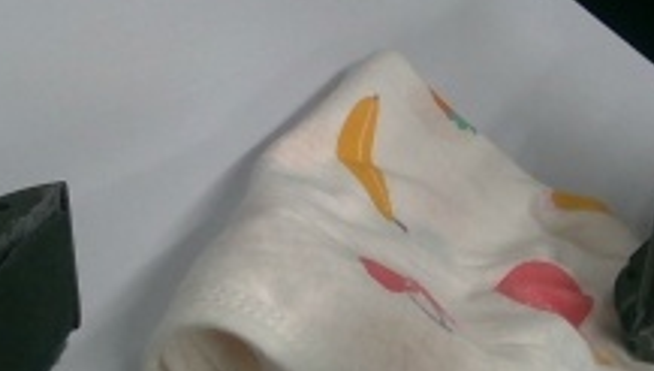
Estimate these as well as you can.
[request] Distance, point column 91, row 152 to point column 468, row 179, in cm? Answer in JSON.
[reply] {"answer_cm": 12.2}
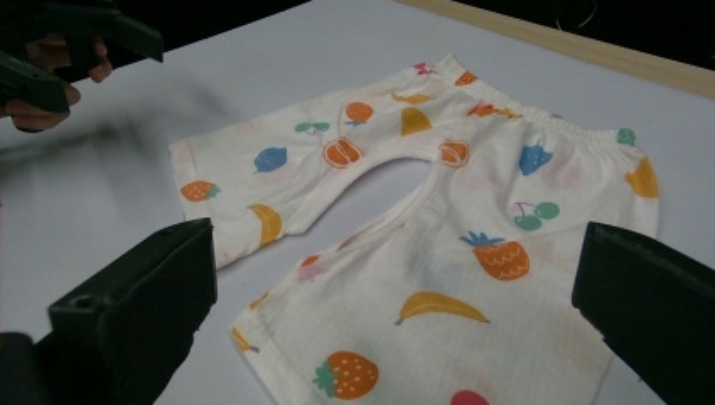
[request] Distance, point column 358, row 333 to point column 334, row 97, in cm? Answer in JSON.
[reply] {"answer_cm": 23.9}
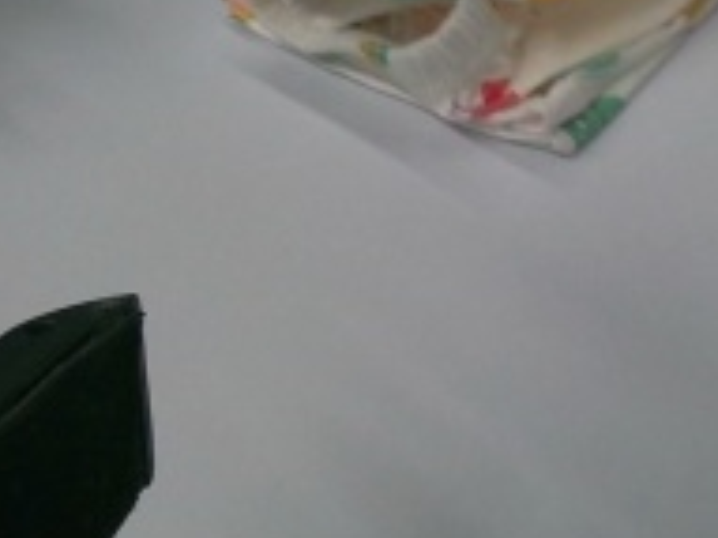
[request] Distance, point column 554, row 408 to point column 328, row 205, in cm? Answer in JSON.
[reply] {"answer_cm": 8.8}
